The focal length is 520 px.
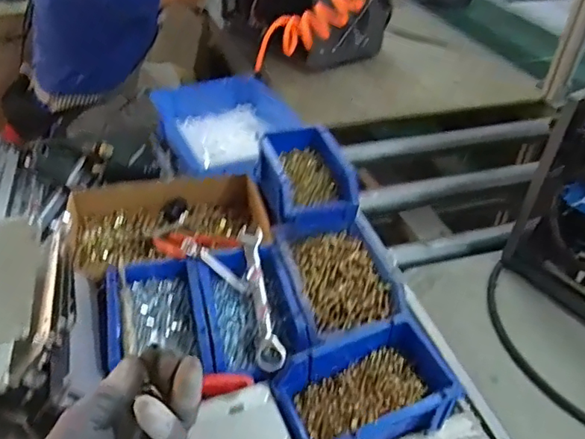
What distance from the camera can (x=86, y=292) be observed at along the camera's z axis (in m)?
0.589

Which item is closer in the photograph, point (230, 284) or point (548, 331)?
point (230, 284)

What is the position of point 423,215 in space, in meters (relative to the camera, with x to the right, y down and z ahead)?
(0.329, -0.010, 1.316)

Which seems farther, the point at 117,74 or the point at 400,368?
the point at 117,74

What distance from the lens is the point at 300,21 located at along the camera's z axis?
0.958 metres

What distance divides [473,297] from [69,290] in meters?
0.517

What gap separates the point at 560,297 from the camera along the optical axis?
2.408 feet

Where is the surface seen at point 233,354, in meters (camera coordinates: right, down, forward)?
(-0.066, 0.149, 0.577)

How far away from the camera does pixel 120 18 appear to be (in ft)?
3.935

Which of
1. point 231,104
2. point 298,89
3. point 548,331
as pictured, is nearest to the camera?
point 548,331

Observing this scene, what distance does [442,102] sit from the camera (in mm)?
1326

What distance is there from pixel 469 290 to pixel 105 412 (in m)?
0.534

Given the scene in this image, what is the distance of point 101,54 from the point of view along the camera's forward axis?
1.266 meters

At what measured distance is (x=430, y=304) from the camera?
2.428 feet

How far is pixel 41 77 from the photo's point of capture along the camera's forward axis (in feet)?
4.385

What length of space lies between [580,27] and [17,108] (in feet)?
4.548

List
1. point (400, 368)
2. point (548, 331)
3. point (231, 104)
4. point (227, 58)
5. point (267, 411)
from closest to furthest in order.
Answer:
point (267, 411)
point (400, 368)
point (548, 331)
point (231, 104)
point (227, 58)

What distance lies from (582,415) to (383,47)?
1114 mm

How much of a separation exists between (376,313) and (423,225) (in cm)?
74.3

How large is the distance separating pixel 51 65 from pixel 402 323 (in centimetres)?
114.2

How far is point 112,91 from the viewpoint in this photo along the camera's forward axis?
1345mm

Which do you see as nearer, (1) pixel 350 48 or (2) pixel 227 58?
(1) pixel 350 48

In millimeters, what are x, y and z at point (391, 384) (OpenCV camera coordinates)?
(101, 169, 536)
